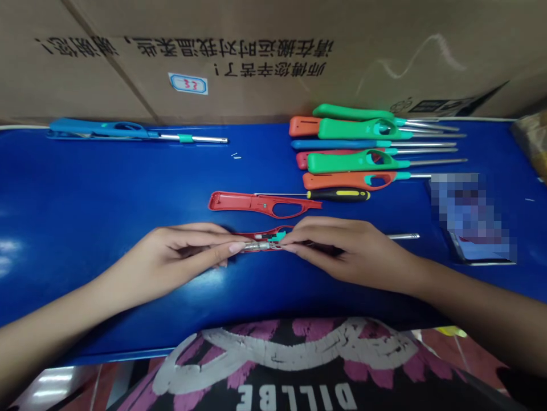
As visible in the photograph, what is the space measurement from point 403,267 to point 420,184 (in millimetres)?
204

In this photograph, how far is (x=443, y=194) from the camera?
0.974 feet

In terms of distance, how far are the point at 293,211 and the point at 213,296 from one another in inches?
6.60

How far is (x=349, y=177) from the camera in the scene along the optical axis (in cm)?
26.7

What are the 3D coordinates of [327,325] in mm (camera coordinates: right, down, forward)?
(48, 143, 168)

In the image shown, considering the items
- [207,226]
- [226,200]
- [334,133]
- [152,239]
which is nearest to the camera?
[152,239]

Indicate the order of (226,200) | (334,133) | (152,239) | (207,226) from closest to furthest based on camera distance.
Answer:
(152,239)
(207,226)
(226,200)
(334,133)

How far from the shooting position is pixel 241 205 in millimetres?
246

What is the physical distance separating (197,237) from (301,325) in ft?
0.470

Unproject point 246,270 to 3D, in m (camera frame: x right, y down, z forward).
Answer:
(-0.033, 0.103, 0.216)

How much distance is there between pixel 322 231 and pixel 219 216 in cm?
14.5

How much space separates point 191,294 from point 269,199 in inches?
7.08

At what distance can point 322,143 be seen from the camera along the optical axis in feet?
0.908

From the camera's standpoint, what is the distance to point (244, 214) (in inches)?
9.75

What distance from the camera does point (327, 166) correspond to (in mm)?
252

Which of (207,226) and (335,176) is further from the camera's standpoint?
(335,176)

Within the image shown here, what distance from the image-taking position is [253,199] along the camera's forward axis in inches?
9.84

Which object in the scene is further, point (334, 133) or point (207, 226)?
point (334, 133)

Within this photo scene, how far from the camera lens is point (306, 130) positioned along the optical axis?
281mm

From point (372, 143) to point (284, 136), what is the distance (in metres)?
0.137

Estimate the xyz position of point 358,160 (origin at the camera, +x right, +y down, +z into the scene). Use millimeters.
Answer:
(117, -82, 262)

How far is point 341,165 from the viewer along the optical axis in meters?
0.257

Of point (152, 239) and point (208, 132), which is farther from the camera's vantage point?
point (208, 132)
